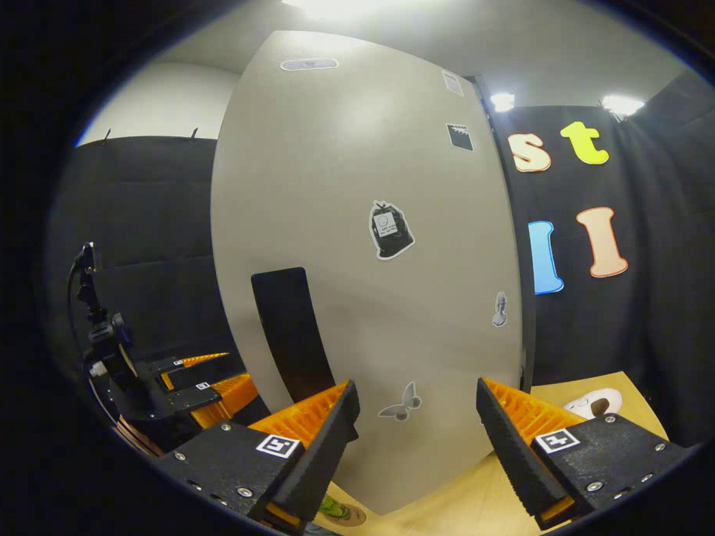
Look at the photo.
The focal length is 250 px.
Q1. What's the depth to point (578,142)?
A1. 617 millimeters

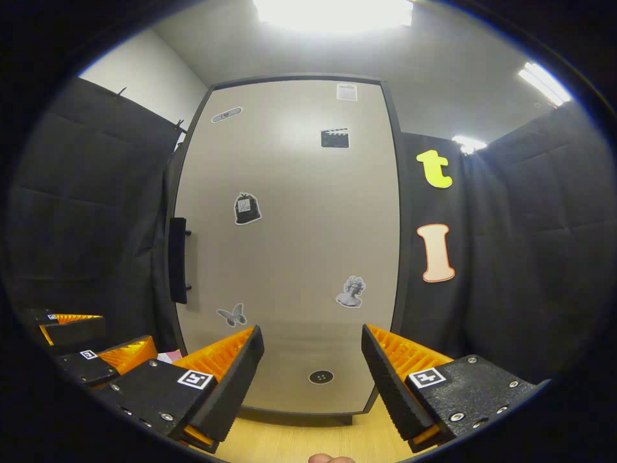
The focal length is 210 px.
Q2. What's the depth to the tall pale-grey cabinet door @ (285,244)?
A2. 281 millimeters

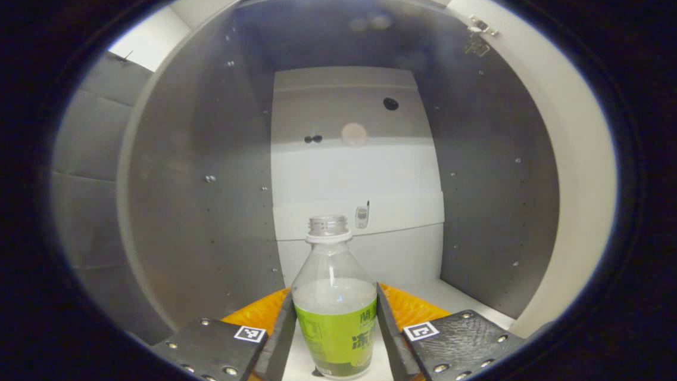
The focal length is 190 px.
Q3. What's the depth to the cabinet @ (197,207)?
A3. 133 millimeters

